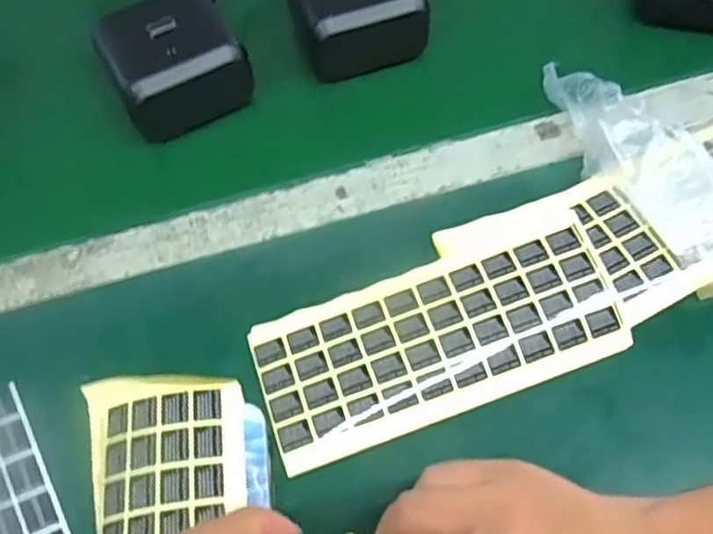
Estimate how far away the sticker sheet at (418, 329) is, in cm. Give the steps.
Edges: (267, 404), (607, 276)
Physical size ≈ 20.5 cm
Size in pixels = √((607 - 267)² + (404 - 276)²) = 363 px
Focal length ≈ 680 px
Depth = focal length × physical size / size in pixels = 680 × 20.5 / 363 = 38.4 cm
